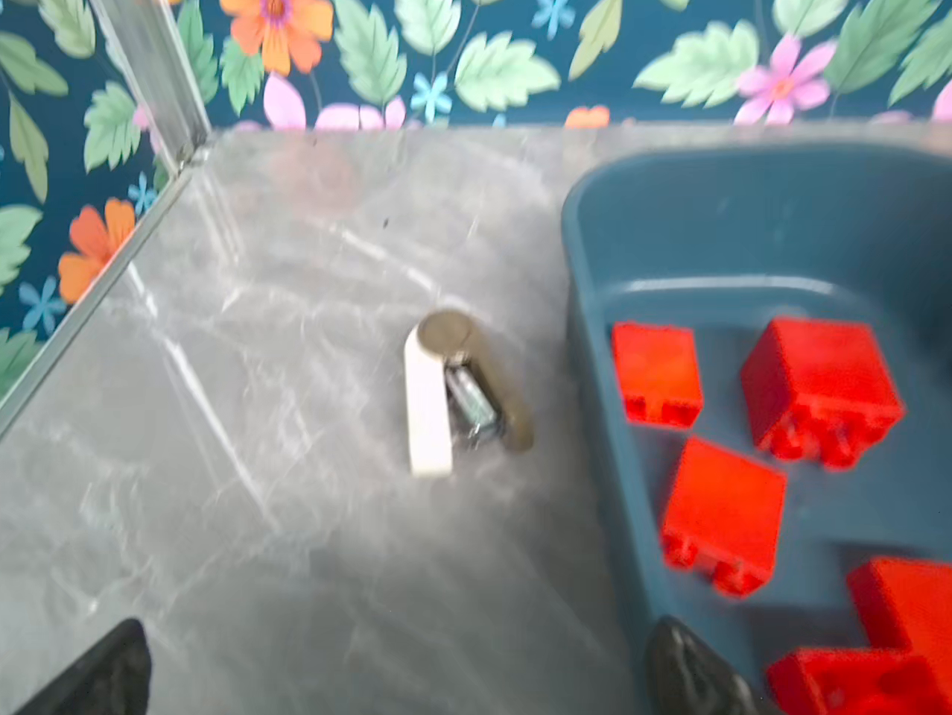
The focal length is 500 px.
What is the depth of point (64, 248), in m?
0.350
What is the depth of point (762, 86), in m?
0.364
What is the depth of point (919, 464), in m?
0.185
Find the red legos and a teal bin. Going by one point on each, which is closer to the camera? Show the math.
Red legos: at (722, 506), depth ~ 16.8 cm
Teal bin: at (800, 218), depth ~ 22.7 cm
Comparison: 16.8 < 22.7
Answer: red legos
